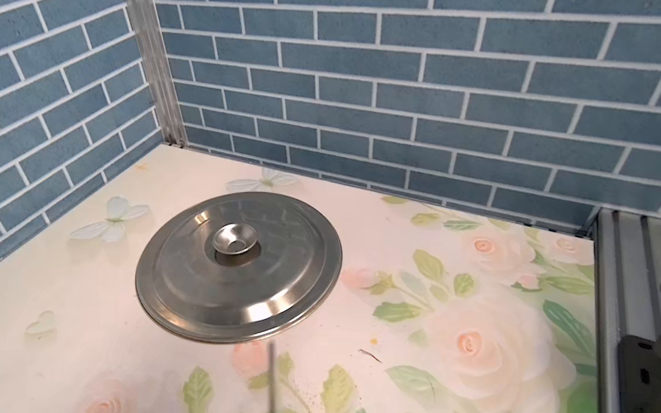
Question: In terms of depth, which comes first from the camera: the spot at pixel <329, 389> or the spot at pixel <434, 304>?
Answer: spot at pixel <329, 389>

Question: What's the depth to the spot at pixel <432, 285> in cm? Digits only.
Answer: 46.8

Question: The spot at pixel <379, 54> nearer to the lens than the spot at pixel <318, 353>?
Answer: No

Question: farther from camera: the spot at pixel <103, 184> or the spot at pixel <659, 229>?
Answer: spot at pixel <103, 184>

